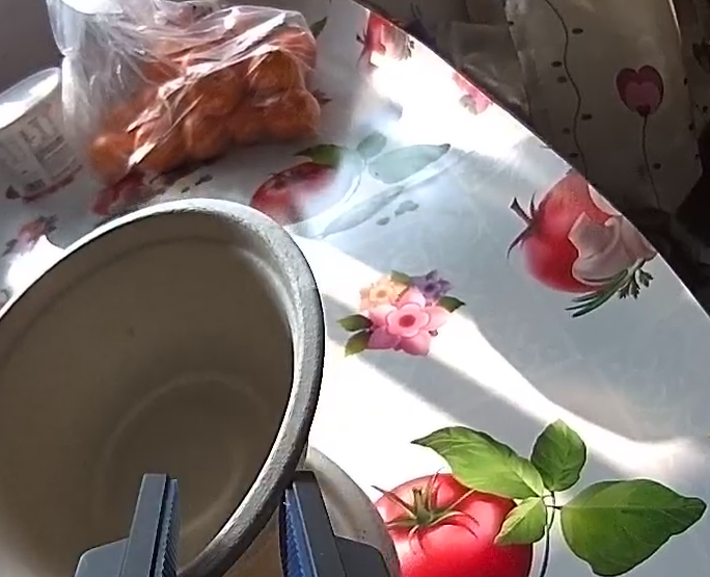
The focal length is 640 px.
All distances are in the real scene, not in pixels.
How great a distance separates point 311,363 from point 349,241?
0.226 metres

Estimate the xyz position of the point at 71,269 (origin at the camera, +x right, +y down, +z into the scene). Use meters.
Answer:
(-0.089, -0.007, 0.188)

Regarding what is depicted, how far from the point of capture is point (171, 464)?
0.596 feet

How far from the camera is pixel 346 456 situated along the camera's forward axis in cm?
25.3

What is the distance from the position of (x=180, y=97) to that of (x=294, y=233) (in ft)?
0.508

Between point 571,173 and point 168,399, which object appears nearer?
point 168,399

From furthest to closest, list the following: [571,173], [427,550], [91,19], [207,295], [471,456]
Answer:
[91,19] → [571,173] → [471,456] → [427,550] → [207,295]

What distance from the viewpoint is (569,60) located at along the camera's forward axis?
50.1 cm

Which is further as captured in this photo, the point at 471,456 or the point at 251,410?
the point at 471,456

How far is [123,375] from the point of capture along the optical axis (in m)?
0.193

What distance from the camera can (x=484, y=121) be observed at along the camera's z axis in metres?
0.364

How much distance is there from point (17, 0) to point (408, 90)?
508 millimetres

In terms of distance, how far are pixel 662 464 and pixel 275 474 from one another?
0.534 ft

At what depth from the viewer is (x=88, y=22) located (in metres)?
0.435

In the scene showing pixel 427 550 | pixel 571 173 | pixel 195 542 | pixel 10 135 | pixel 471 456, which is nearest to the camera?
pixel 195 542

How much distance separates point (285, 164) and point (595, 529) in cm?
31.6

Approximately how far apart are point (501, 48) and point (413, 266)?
1.636 ft

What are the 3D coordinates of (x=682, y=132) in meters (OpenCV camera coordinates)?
(0.283, -0.132, 0.482)

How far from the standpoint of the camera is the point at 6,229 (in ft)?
1.707

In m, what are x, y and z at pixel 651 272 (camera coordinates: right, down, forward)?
(0.131, -0.008, 0.260)

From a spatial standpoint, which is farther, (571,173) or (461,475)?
(571,173)

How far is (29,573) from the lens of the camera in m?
0.147

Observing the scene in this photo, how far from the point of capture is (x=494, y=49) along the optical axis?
28.20 inches
